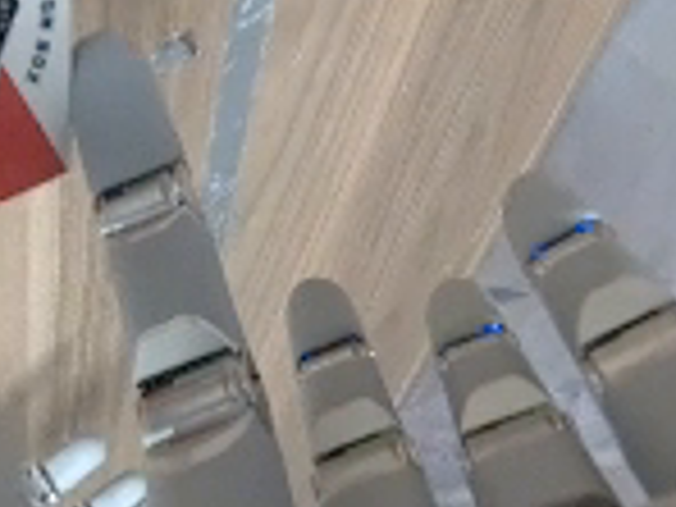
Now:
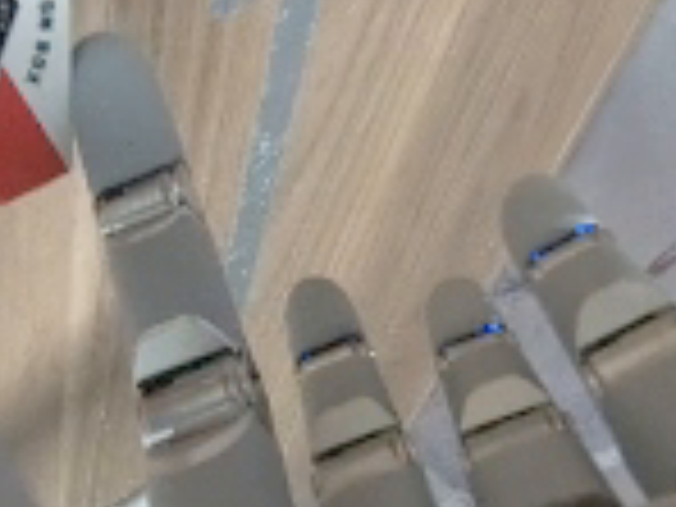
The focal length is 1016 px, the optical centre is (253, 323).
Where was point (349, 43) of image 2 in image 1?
[296, 87]
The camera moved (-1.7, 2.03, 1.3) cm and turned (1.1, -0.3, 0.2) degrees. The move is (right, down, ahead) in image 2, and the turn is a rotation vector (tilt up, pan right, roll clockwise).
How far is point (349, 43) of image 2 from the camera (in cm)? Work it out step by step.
Same point in image 1: (296, 87)
Lens distortion: small, but non-square pixels can throw off triangulation
Estimated depth ~ 37.7 cm
